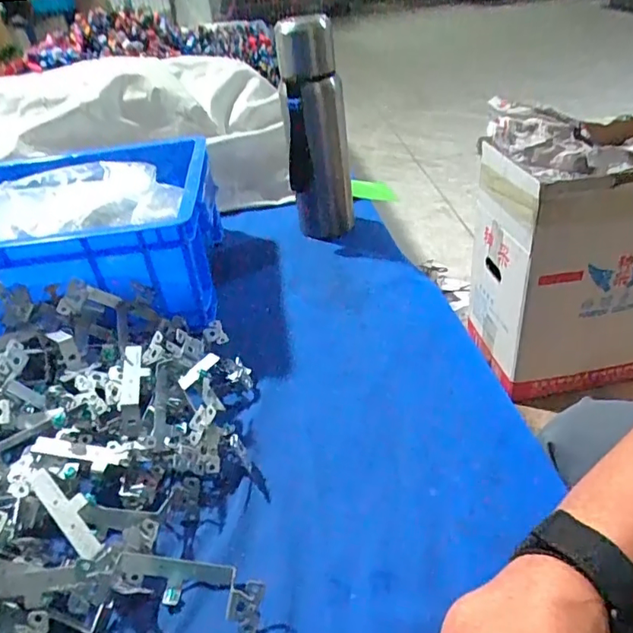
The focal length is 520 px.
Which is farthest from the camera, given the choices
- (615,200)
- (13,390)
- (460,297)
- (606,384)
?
(460,297)

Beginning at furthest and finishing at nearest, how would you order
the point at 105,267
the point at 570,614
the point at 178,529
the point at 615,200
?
the point at 615,200 → the point at 105,267 → the point at 178,529 → the point at 570,614

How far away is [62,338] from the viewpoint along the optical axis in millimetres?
430

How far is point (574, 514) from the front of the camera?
258 millimetres

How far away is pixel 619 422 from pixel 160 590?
332 mm

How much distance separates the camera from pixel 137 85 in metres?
0.76

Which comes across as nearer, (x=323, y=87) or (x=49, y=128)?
(x=323, y=87)

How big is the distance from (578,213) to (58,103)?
2.915 feet

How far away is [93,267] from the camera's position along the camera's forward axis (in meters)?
0.47

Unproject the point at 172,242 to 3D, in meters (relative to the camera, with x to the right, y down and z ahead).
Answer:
(-0.131, -0.067, 0.471)

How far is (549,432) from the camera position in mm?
378

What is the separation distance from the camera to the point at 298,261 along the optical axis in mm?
672

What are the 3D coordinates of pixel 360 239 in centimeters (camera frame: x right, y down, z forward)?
(5.6, -9.7, 65.4)

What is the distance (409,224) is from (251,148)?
1.64 m

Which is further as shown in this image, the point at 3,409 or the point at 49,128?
the point at 49,128

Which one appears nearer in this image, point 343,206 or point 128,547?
point 128,547

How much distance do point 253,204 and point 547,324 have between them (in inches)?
28.19

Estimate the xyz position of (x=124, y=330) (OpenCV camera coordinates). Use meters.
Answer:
(-0.184, 0.014, 0.494)

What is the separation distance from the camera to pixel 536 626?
0.21 meters

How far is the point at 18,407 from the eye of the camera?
41.9cm

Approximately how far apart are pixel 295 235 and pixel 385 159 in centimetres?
225.1

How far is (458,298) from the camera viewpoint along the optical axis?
1.83m

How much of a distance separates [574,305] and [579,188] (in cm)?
28.6
